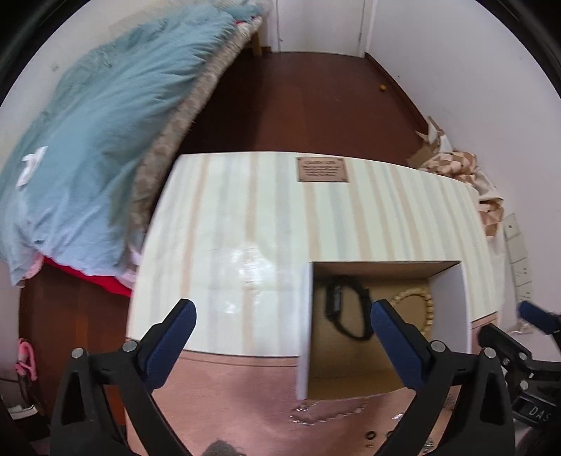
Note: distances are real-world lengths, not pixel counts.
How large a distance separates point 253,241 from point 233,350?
13.4cm

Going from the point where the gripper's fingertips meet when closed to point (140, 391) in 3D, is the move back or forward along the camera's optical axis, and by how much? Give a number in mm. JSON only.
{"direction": "back", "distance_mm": 90}

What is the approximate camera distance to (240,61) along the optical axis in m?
1.443

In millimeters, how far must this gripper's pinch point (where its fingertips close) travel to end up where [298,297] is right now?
114

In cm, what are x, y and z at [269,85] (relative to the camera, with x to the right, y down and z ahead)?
(-8.9, -103.8, 119.8)

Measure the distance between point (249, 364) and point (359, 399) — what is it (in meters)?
0.136

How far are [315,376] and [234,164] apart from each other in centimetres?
31.3

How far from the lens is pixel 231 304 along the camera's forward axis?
9.30 inches

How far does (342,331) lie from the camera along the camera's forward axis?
0.701 ft

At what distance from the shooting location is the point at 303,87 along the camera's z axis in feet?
3.854

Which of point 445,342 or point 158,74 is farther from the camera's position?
point 158,74

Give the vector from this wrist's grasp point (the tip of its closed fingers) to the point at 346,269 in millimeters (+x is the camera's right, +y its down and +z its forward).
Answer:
(62, -5, 66)

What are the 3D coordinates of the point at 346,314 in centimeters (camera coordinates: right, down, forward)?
(7.3, 8.7, 22.5)

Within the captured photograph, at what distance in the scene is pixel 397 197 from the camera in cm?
28.8

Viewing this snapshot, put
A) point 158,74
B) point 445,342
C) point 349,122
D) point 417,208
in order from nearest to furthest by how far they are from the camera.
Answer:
point 445,342 → point 417,208 → point 158,74 → point 349,122

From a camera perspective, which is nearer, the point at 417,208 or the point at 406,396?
the point at 406,396

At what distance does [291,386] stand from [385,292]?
154 mm

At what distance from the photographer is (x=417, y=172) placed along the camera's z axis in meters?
0.309

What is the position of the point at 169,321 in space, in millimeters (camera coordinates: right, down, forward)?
(-50, 37, 81)

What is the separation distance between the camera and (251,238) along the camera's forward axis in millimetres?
269

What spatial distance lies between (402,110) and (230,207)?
4.727ft

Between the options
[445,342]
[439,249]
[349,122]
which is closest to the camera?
[445,342]

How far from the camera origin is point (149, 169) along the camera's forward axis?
35.1 centimetres

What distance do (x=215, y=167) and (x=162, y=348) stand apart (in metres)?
0.301

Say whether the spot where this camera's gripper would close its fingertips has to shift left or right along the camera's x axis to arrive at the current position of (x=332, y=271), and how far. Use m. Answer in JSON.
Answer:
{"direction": "right", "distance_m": 0.049}

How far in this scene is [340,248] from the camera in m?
0.260

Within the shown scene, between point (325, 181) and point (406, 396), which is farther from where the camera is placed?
point (325, 181)
